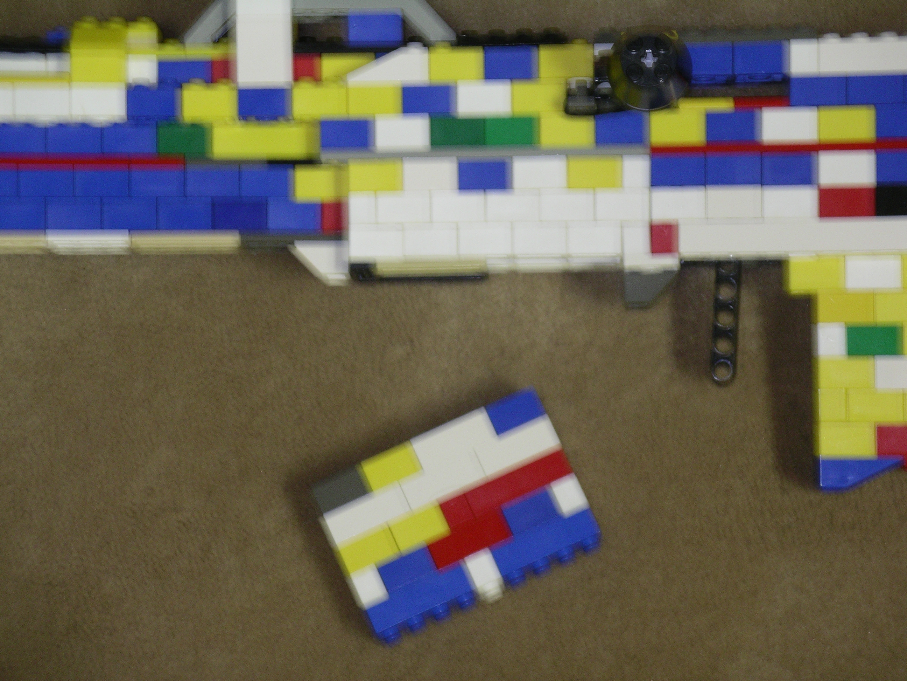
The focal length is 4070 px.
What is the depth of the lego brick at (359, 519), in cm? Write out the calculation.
Edge pixels: (326, 532), (405, 497)
Actual size: about 2.6 cm
Size in pixels = sqrt((405 - 326)^2 + (532 - 497)^2) = 86 px
Depth = focal length * actual size / size in pixels = 4070 * 2.6 / 86 = 123.0 cm
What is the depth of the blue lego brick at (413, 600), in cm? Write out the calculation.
Edge pixels: (372, 627), (469, 581)
Actual size: about 3.2 cm
Size in pixels = sqrt((469 - 372)^2 + (627 - 581)^2) = 107 px
Depth = focal length * actual size / size in pixels = 4070 * 3.2 / 107 = 121.7 cm
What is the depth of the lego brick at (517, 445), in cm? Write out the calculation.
Edge pixels: (480, 463), (554, 430)
Actual size: about 2.4 cm
Size in pixels = sqrt((554 - 480)^2 + (463 - 430)^2) = 81 px
Depth = focal length * actual size / size in pixels = 4070 * 2.4 / 81 = 120.6 cm
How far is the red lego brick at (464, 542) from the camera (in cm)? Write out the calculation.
Edge pixels: (431, 555), (506, 520)
Actual size: about 2.5 cm
Size in pixels = sqrt((506 - 431)^2 + (555 - 520)^2) = 83 px
Depth = focal length * actual size / size in pixels = 4070 * 2.5 / 83 = 122.6 cm
